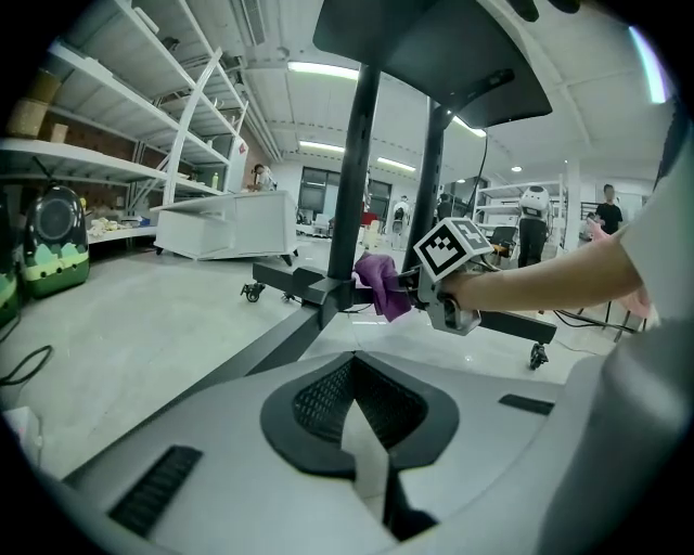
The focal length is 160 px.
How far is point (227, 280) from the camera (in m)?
0.580
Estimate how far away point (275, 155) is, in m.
4.213
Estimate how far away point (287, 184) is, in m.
4.824
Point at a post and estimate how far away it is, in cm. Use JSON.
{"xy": [355, 160], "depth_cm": 26.2}
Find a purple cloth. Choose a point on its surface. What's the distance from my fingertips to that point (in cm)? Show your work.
Where the fingertips would meet: at (359, 348), depth ≈ 11.0 cm
Purple cloth: at (374, 269), depth ≈ 34.7 cm
Ahead = object depth - fingertip depth = 34.7 - 11.0 = 23.7 cm
Right of the fingertips ≈ 4.8 cm
Down from the fingertips ≈ -6.2 cm
Distance = sqrt(ahead^2 + right^2 + down^2) = sqrt(23.7^2 + 4.8^2 + (-6.2)^2) = 25.0 cm
